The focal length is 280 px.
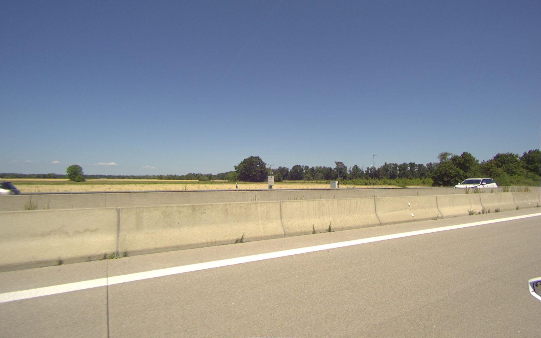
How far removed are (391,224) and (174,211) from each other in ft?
20.1

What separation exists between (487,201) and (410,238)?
9128 mm

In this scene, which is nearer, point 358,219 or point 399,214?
point 358,219

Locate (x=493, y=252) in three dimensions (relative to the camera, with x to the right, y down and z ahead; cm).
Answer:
(439, 156, 550)

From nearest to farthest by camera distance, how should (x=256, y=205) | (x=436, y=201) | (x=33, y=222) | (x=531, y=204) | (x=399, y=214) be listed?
(x=33, y=222), (x=256, y=205), (x=399, y=214), (x=436, y=201), (x=531, y=204)

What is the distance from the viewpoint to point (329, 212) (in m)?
7.66

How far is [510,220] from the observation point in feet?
31.5

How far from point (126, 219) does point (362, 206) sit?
20.9 ft

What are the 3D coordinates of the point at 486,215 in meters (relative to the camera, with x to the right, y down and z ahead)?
(8.23, 1.63, 10.69)

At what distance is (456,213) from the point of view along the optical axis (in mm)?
10932

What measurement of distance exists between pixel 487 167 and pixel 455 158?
19447 millimetres

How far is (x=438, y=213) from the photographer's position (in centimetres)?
1022

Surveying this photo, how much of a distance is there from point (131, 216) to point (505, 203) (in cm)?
1630

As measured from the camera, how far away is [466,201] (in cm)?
1179

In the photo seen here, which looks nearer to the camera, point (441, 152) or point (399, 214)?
point (399, 214)

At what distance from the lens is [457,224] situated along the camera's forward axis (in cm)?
862

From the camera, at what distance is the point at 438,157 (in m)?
71.1

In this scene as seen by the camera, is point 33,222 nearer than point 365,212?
Yes

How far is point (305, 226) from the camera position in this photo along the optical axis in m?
7.05

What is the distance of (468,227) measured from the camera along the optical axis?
26.3ft

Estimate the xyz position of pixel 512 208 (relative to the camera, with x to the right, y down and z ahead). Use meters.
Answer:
(11.29, 1.68, 13.04)

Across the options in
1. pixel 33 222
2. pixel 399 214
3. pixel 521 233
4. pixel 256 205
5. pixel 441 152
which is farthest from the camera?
pixel 441 152

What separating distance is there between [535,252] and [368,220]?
3.64 m
